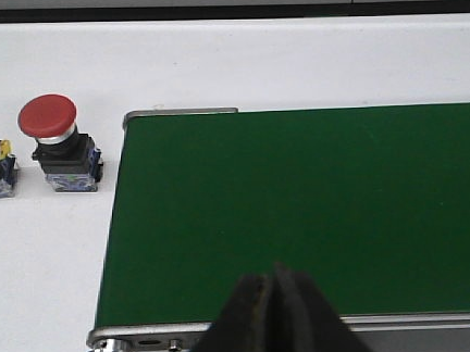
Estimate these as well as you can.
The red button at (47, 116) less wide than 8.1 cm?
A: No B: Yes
B
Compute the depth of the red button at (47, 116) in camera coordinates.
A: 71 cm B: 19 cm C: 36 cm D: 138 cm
C
